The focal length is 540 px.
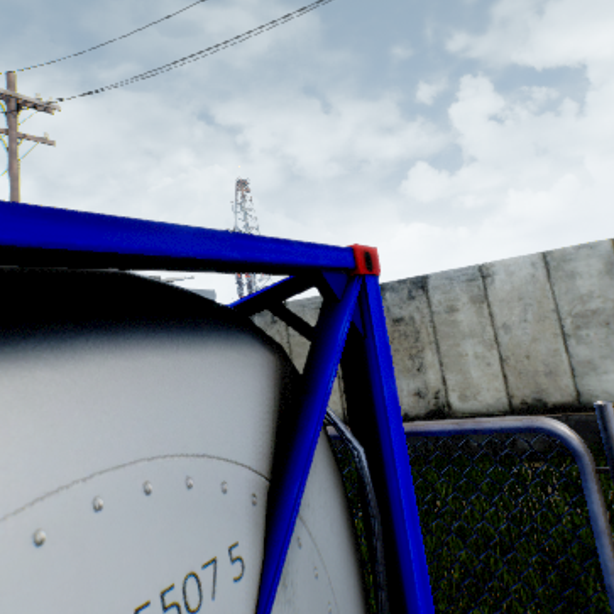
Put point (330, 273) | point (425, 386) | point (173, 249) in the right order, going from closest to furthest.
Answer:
point (173, 249)
point (330, 273)
point (425, 386)

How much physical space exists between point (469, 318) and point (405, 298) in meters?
1.44

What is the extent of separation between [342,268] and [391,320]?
9.88 m

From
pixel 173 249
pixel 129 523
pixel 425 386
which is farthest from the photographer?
pixel 425 386

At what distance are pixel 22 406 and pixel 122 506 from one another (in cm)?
32

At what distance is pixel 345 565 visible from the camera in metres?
2.21

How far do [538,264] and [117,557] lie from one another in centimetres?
1032

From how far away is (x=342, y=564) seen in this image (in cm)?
217

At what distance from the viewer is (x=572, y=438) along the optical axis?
234 centimetres

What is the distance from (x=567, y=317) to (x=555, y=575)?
5792mm

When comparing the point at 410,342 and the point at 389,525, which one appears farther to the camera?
the point at 410,342

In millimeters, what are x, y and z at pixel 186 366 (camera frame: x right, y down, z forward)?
(-356, 166, 1668)

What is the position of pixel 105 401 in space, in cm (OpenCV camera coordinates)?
(-49, 22, 139)

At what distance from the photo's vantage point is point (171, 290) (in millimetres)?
1786

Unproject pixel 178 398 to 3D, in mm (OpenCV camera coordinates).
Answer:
(-360, 246, 1590)

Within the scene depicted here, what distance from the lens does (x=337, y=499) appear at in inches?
89.8

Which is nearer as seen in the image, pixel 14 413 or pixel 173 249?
pixel 14 413

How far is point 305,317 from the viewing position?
13.2 metres

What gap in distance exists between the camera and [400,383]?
11933 mm

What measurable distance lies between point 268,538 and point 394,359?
10477mm

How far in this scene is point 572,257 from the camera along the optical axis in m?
9.96

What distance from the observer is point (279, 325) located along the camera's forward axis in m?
13.6
